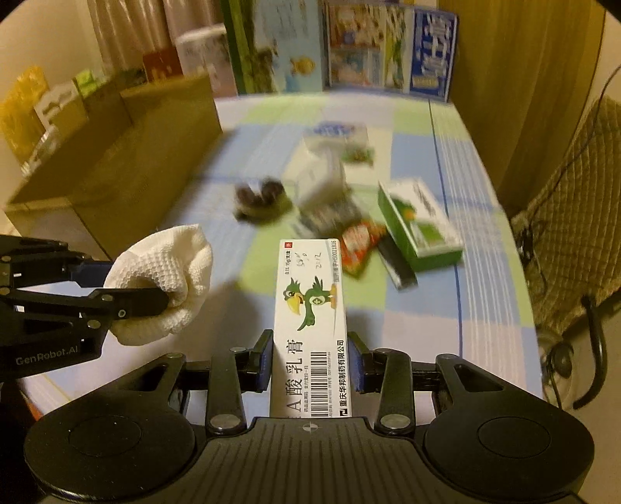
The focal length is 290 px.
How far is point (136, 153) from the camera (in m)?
0.277
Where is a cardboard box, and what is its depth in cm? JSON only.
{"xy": [309, 363], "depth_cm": 12.3}
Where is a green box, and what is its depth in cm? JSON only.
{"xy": [421, 230], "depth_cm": 27.7}
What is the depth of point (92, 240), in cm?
23.8
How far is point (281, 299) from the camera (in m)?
0.141
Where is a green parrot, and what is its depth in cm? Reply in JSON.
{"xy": [294, 298], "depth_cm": 14.2}
